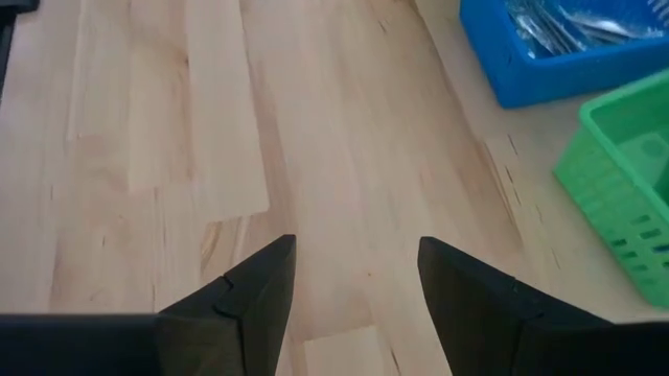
<question>Would the NumPy slice img[:, img.shape[1] // 2:] include the part of the blue tray near <530, 81>?</question>
<answer>yes</answer>
<question>Would turning the camera right swing it away from or toward the green tray near <612, 168>?</question>
<answer>toward</answer>
